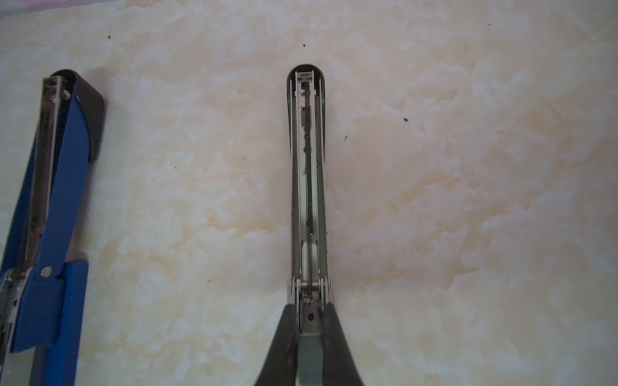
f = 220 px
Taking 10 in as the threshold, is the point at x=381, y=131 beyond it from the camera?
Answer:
no
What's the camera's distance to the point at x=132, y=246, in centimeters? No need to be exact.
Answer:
About 16 cm from the camera.
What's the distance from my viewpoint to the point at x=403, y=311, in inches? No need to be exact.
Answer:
Somewhere near 6 in.
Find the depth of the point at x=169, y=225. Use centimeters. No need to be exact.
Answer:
Roughly 16 cm from the viewpoint.
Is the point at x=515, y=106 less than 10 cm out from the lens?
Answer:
no
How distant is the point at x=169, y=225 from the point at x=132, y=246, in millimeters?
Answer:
Just about 31 mm.
